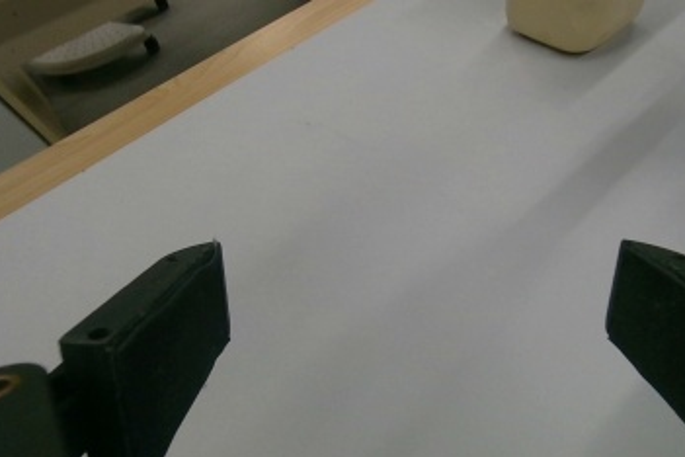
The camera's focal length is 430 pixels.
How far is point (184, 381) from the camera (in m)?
0.076
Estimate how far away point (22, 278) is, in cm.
27.6
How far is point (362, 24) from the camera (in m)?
0.394
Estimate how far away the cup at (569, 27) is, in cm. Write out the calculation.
Actual size: about 8.2 cm
Edges: (508, 27), (623, 27)
Apparent size = 623 - 508 = 115 px
Distance = focal length * actual size / apparent size = 430 * 8.2 / 115 = 30.7 cm
